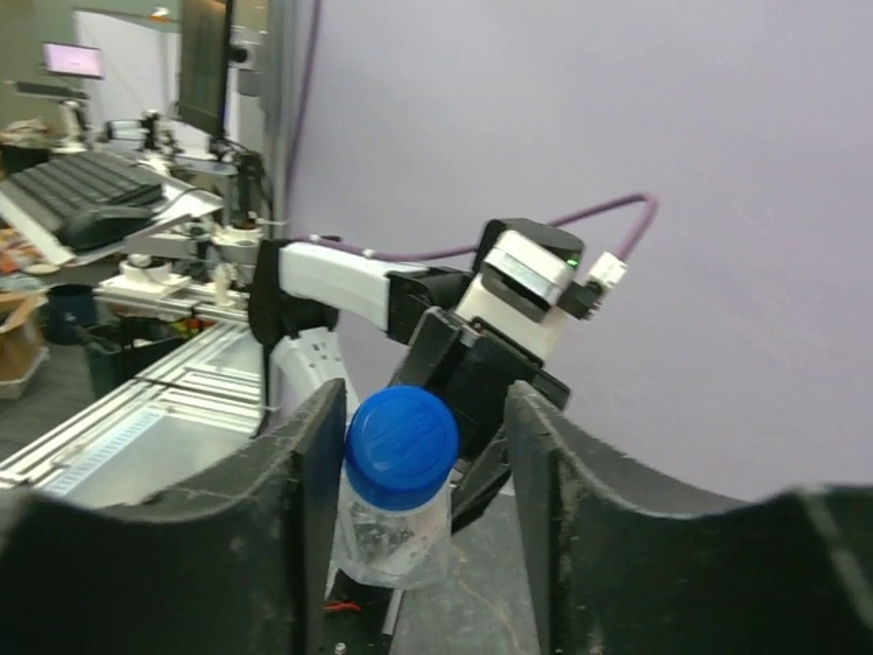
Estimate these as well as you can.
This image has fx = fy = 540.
I need to move sideways to line up with the blue cap at pixel x=401, y=442, and the move is 6 mm to the left.
